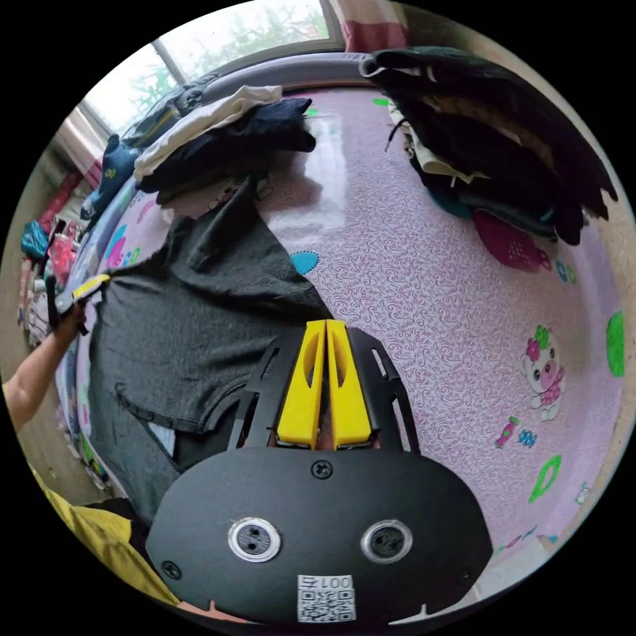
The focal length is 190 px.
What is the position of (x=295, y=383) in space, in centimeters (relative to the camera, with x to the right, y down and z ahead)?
(-1.1, 2.5, 7.7)

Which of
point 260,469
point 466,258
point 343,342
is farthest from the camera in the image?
point 466,258

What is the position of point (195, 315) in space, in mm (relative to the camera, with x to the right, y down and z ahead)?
(-147, -9, 191)

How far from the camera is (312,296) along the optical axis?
173 mm

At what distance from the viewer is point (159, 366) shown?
0.616ft

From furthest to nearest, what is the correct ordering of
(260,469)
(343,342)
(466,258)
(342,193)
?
(342,193), (466,258), (343,342), (260,469)

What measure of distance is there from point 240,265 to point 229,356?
0.334 feet

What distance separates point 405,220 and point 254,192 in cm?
21.9

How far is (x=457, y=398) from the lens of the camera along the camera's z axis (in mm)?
138

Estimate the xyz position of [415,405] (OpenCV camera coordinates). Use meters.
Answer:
(0.085, 0.072, 0.145)

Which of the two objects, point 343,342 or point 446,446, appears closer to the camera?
point 343,342

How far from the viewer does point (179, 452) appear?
0.157 meters

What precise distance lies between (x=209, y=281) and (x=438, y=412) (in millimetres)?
275

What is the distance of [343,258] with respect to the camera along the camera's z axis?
186mm

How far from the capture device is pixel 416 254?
17.5cm

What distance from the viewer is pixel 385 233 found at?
7.34 inches

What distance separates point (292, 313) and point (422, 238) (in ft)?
0.539

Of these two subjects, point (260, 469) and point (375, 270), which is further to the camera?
point (375, 270)

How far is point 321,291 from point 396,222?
12.2 cm

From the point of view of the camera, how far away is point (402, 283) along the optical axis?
171 millimetres

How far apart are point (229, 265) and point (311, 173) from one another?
183 millimetres

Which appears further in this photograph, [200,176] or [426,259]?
[200,176]

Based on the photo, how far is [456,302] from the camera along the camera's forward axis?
0.158 meters
